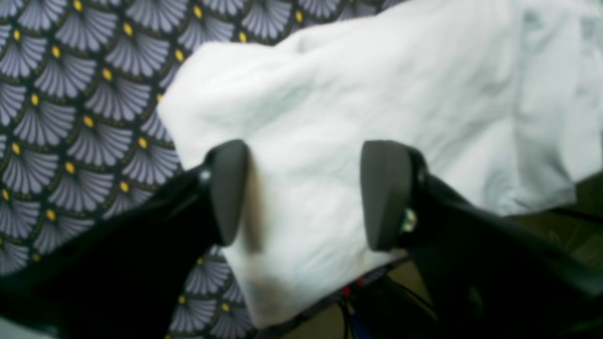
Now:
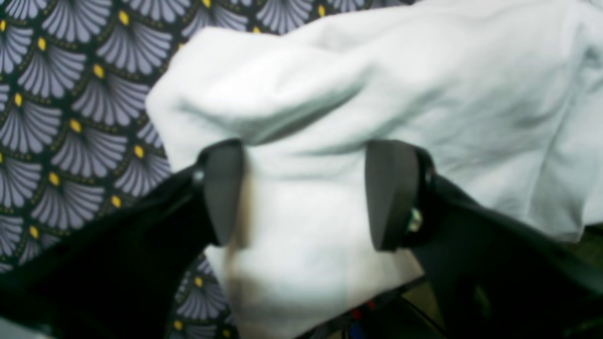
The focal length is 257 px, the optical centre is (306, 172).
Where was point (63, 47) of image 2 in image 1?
[76, 55]
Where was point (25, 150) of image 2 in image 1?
[43, 143]
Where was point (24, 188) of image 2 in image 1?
[41, 176]
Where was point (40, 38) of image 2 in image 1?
[54, 47]
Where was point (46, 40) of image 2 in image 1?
[60, 49]
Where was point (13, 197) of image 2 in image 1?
[31, 184]
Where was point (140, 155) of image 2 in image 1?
[144, 146]
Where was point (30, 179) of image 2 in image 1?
[48, 168]
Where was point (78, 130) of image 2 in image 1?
[90, 125]
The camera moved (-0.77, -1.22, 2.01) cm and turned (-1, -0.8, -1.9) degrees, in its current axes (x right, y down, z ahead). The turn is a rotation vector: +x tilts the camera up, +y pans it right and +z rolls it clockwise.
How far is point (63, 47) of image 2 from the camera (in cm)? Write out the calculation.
Same point in image 1: (76, 55)
Lens distortion: small
With the camera's turn undone = (76, 55) rotated by (1, 0.8, 1.9) degrees = (85, 44)
Parallax in x = 85 - 63 = 22 px
Pixels from centre = 85 - 306 = -221 px
Depth = (focal length * move right - pixels from centre * move ahead) / parallax = (257 * (-0.77) - (-221) * 2.01) / 22 = (-197.89 - (-444.21)) / 22 = 246.32 / 22 = 11.2 cm
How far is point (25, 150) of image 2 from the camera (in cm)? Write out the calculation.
Same point in image 1: (43, 143)
Lens distortion: too large to triangulate
Depth by eye ≈ 11.6 cm
